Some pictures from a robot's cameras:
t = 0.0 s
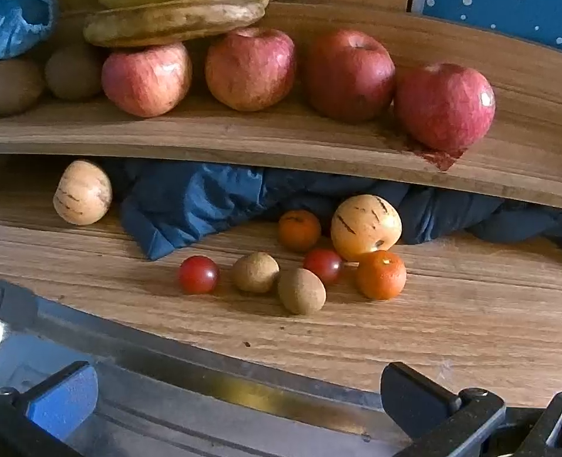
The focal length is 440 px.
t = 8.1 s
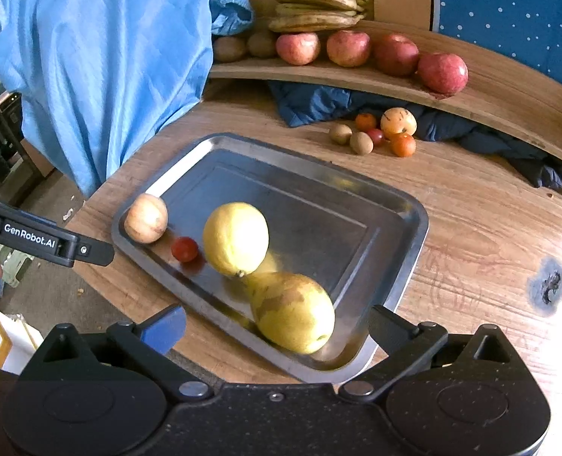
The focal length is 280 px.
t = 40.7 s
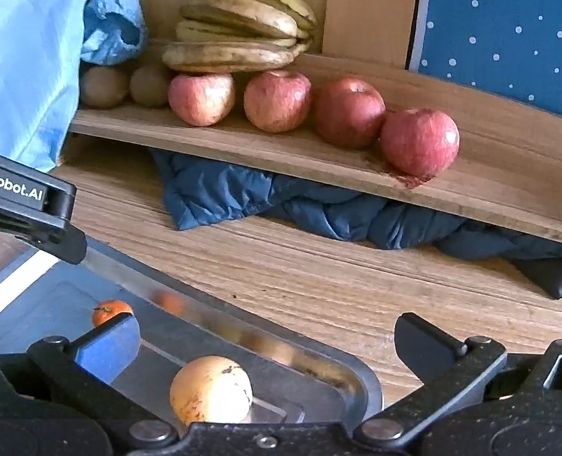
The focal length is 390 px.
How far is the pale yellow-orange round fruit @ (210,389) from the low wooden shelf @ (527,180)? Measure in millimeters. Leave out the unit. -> 350
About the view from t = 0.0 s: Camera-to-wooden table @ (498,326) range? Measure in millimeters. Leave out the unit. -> 265
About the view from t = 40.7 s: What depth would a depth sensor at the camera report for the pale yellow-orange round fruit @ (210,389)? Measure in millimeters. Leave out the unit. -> 196
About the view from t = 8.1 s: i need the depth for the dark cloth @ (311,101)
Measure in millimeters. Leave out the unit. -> 364
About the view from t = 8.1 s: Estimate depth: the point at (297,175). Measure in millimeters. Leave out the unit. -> 313
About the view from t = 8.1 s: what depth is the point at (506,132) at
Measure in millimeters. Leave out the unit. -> 258
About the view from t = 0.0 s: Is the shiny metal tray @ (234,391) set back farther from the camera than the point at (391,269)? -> Nope.
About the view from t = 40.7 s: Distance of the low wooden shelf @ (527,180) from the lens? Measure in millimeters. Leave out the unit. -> 344
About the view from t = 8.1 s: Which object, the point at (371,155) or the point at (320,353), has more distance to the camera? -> point at (371,155)
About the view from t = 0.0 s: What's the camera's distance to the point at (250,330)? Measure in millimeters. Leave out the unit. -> 260
